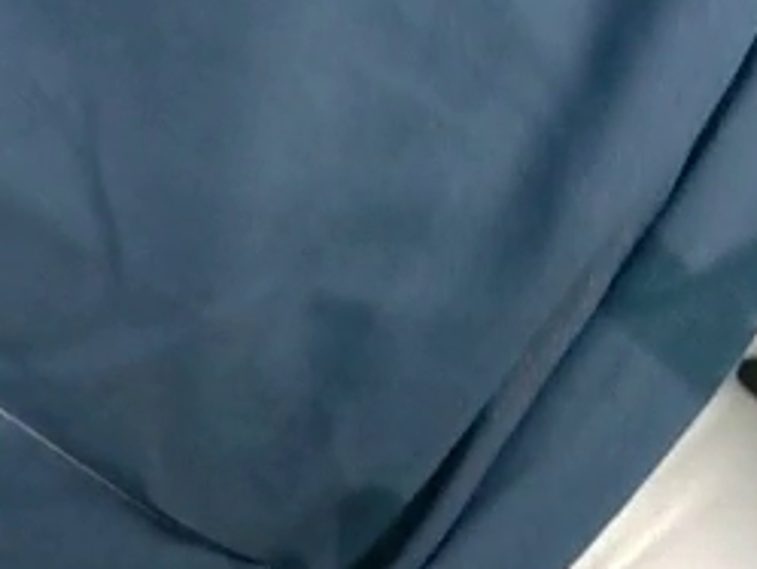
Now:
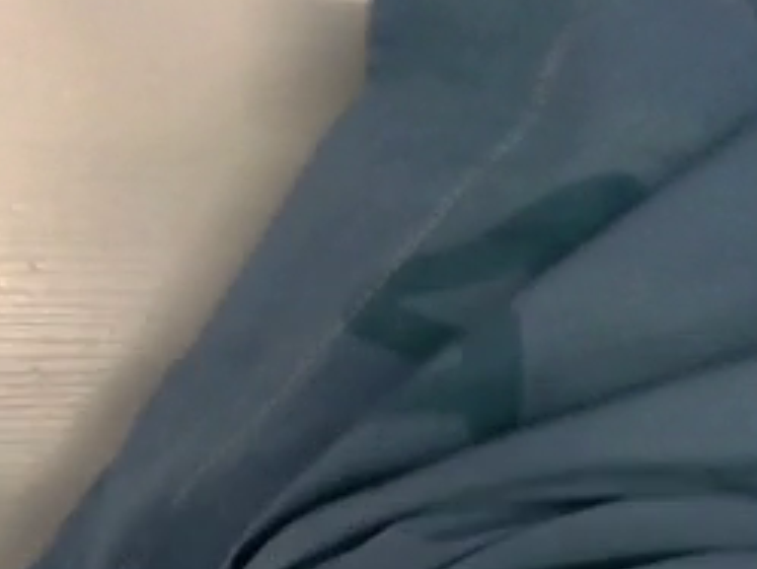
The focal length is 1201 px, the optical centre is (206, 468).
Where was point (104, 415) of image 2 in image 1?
out of view
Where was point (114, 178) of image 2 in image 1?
out of view
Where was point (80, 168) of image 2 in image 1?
out of view
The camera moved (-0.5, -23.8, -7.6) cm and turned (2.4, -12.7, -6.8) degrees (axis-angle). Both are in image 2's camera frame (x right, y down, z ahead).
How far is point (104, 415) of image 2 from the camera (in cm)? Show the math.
Same point in image 1: out of view, so can't triangulate
Depth by eye ≈ 32.6 cm
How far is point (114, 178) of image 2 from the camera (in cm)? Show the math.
Same point in image 1: out of view, so can't triangulate
Depth by eye ≈ 32.6 cm
